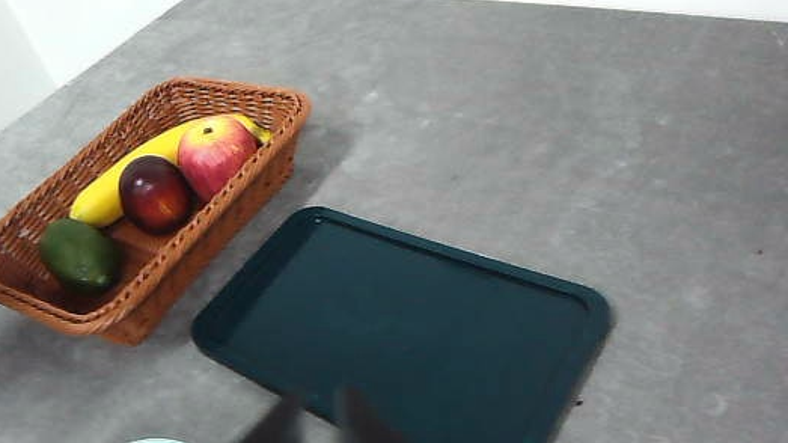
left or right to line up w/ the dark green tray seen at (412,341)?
From what I can see, right.
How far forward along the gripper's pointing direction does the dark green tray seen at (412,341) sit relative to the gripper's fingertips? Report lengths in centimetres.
30.9cm.
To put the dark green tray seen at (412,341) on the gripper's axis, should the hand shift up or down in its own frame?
Go down.
